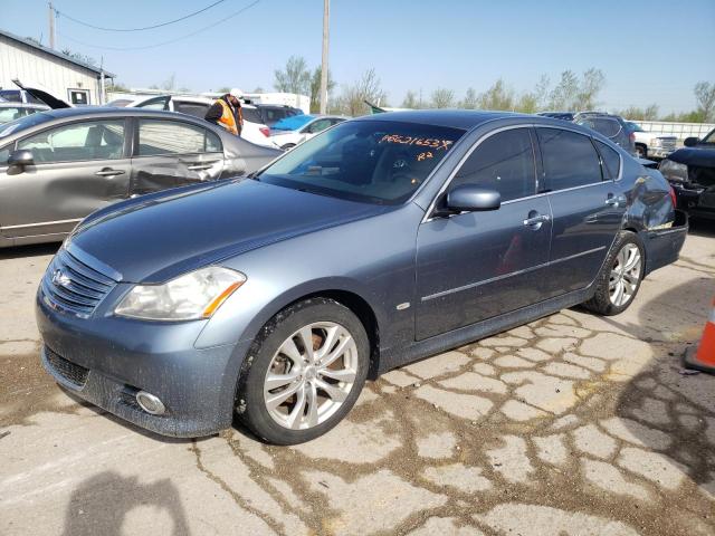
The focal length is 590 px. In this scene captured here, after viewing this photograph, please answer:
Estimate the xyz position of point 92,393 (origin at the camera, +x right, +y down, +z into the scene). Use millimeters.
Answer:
(-1195, 566, 2662)

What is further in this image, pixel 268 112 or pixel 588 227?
pixel 268 112

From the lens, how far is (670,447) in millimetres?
3008

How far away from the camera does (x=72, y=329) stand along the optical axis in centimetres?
262

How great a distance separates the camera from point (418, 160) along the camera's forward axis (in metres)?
3.48

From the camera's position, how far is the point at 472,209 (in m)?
3.16

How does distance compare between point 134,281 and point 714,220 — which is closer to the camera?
point 134,281

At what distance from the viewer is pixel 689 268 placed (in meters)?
6.58

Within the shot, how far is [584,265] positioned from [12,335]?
4.00 meters

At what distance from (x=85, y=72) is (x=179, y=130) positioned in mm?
24393

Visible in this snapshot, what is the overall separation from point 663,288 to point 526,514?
413 cm

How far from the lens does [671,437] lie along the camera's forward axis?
10.2 feet

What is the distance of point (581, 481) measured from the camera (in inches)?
106

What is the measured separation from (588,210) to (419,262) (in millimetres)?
1726

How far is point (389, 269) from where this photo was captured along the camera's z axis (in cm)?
298

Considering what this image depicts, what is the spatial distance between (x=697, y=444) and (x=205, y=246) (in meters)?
2.67

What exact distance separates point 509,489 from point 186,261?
1.74 meters

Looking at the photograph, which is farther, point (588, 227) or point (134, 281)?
point (588, 227)

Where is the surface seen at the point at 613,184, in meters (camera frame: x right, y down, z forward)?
(1.95, -0.63, 4.50)

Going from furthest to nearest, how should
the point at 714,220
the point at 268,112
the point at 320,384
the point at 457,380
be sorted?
the point at 268,112, the point at 714,220, the point at 457,380, the point at 320,384

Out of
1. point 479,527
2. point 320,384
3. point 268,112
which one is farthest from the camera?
point 268,112

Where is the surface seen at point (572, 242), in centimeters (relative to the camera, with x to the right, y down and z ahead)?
(148, -17, 408)

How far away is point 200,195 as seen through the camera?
3496mm
